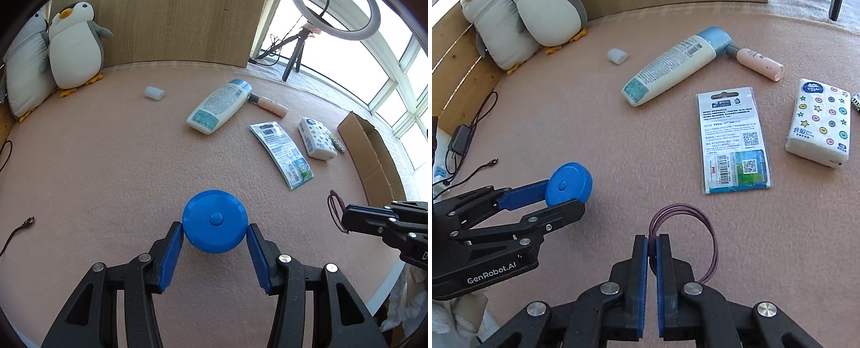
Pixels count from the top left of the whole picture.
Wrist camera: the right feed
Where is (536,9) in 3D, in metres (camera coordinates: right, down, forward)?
(-0.217, -0.325, 0.348)

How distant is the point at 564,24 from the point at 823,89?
0.452 metres

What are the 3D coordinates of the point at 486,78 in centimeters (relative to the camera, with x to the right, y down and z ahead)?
(-43.0, -26.0, 49.7)

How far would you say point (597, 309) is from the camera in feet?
0.216

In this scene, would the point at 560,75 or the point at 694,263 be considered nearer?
the point at 694,263

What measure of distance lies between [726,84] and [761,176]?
0.384ft

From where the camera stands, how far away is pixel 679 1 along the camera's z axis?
0.350 meters

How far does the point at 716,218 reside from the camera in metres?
0.184

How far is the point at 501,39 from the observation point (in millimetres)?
413

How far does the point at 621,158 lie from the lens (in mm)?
246

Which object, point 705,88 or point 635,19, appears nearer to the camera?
point 705,88

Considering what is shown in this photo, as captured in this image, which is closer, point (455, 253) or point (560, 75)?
point (455, 253)

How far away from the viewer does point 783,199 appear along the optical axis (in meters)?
0.168

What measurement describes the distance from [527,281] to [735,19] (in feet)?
1.469

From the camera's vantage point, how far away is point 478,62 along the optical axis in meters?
0.463

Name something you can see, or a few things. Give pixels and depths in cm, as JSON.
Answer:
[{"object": "pink tube", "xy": [759, 64], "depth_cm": 21.3}, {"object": "carded packet", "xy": [733, 141], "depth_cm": 19.8}, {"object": "lotion bottle", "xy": [672, 66], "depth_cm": 24.3}, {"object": "tissue pack", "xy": [821, 123], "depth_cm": 15.0}, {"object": "pink mat", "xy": [611, 129], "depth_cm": 27.0}, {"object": "small white cap", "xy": [616, 56], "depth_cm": 32.0}]

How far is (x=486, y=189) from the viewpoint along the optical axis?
0.198 metres

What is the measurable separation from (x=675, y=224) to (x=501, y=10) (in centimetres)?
56.7
